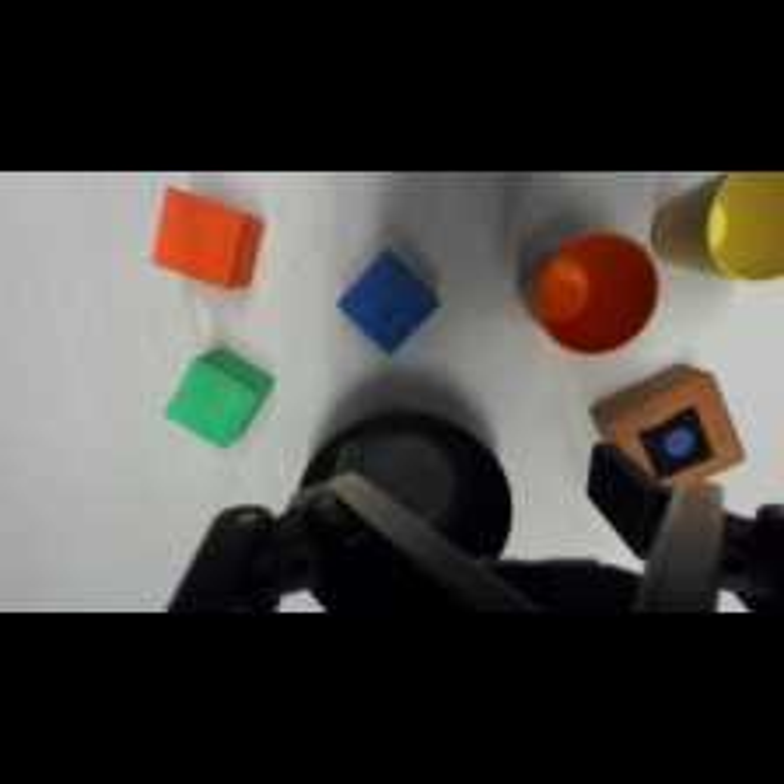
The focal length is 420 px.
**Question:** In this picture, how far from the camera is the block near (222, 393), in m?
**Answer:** Somewhere near 0.330 metres.

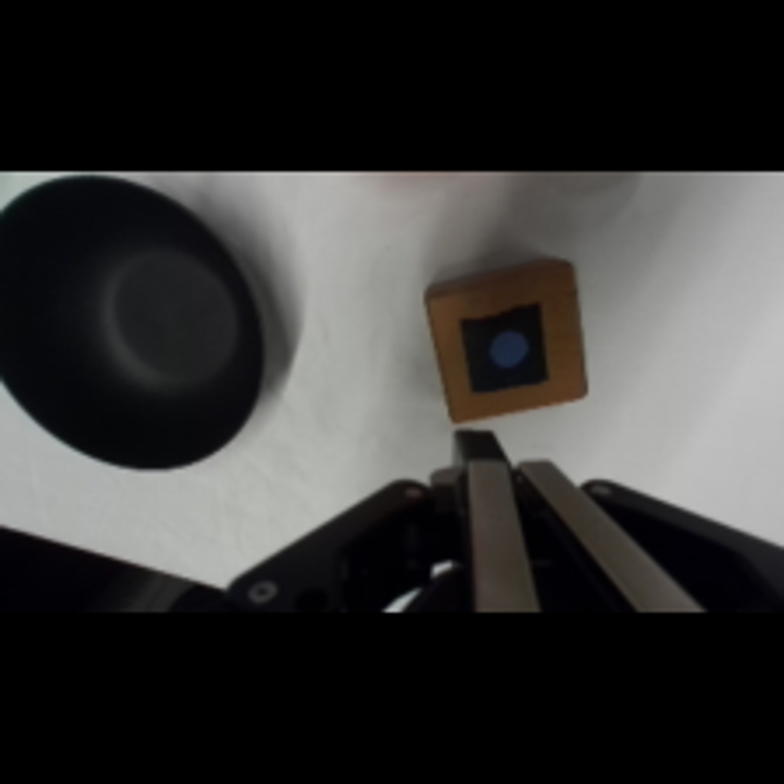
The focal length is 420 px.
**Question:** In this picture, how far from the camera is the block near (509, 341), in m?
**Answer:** Somewhere near 0.243 metres.

